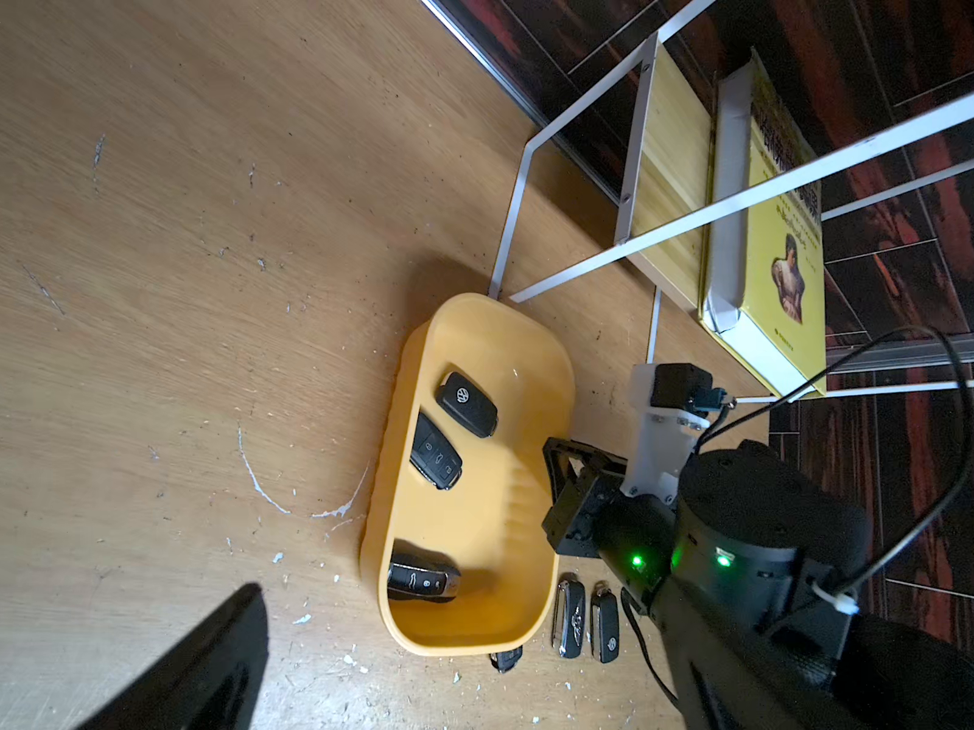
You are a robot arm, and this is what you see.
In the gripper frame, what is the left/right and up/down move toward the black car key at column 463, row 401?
To line the gripper up with the black car key at column 463, row 401 in its own frame, it should move 4 mm right and 107 mm down.
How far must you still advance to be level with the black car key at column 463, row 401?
For the fingertips to be even with the black car key at column 463, row 401, the arm must advance 261 mm.
